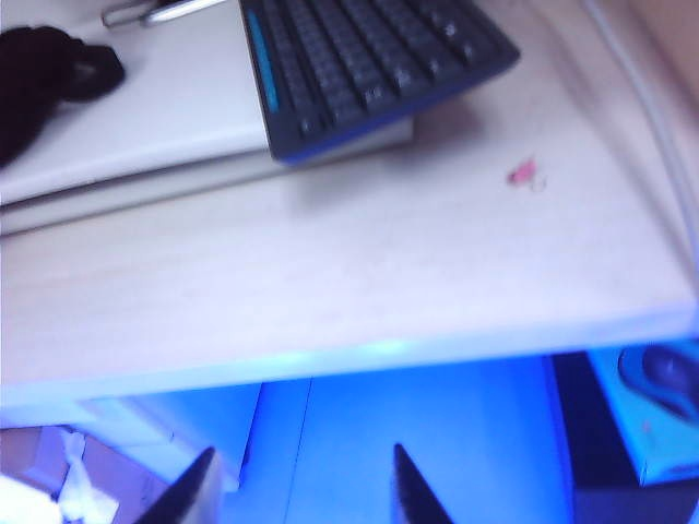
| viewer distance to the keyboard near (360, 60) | 30 centimeters |
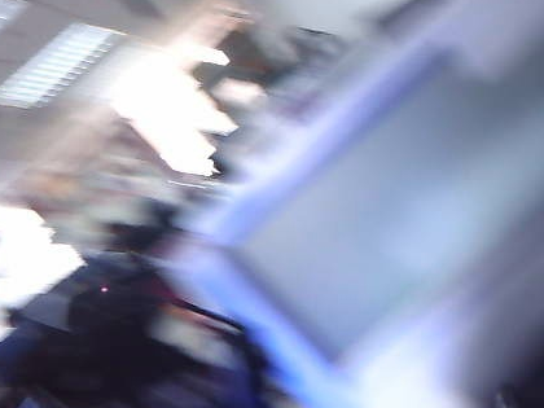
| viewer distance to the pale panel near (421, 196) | 74 centimeters |
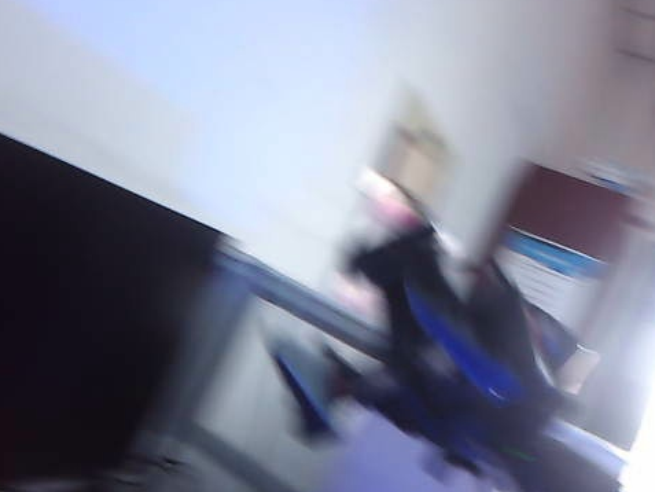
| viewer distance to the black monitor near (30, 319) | 59 centimeters |
